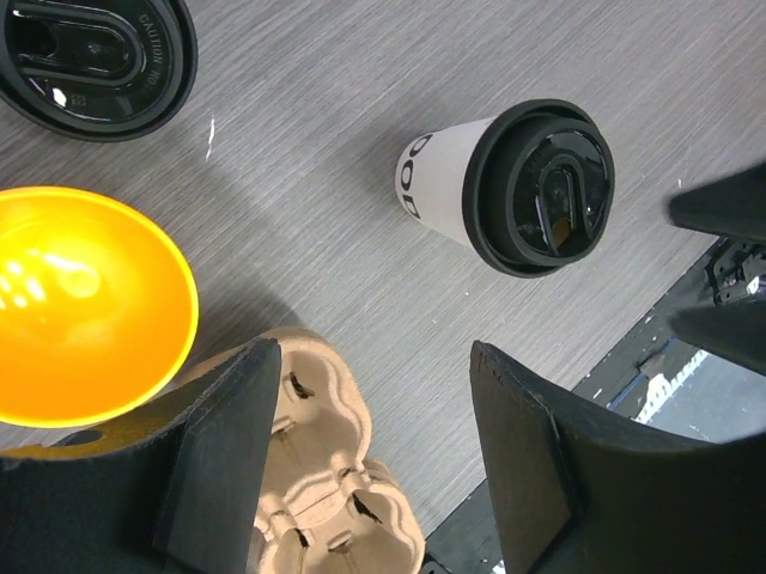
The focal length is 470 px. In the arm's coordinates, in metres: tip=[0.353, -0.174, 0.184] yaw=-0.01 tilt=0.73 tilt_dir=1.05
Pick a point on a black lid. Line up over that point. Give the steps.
Black lid: at (102, 71)
Where the gripper would land: (267, 256)
Gap right in the picture ~ -0.076 m
Gap up in the picture ~ 0.096 m
Picture right, in the arm's axes = (cos(yaw), sin(yaw)) = (cos(-0.01), sin(-0.01)) = (1.000, -0.010)
Picture up, in the arm's axes = (-sin(yaw), cos(yaw)) = (0.010, 1.000)
Move = gap right * picture right + gap up * picture up = -0.076 * (1.000, -0.010) + 0.096 * (0.010, 1.000) = (-0.075, 0.097) m
New position = tip + move = (0.353, -0.174) + (-0.075, 0.097) = (0.278, -0.077) m
Length of the move = sqrt((-0.075)**2 + 0.097**2) = 0.123 m
Lined up to begin with (within 0.02 m)? 0.123 >= 0.02, so no
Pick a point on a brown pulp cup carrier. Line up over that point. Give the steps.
Brown pulp cup carrier: at (323, 507)
Where the gripper would land: (267, 256)
Gap right in the picture ~ 0.013 m
Gap up in the picture ~ -0.147 m
Picture right, in the arm's axes = (cos(yaw), sin(yaw)) = (cos(-0.01), sin(-0.01)) = (1.000, -0.010)
Picture up, in the arm's axes = (-sin(yaw), cos(yaw)) = (0.010, 1.000)
Move = gap right * picture right + gap up * picture up = 0.013 * (1.000, -0.010) + (-0.147) * (0.010, 1.000) = (0.012, -0.147) m
New position = tip + move = (0.353, -0.174) + (0.012, -0.147) = (0.365, -0.321) m
Length of the move = sqrt(0.012**2 + (-0.147)**2) = 0.147 m
Lined up to begin with (within 0.02 m)? 0.147 >= 0.02, so no
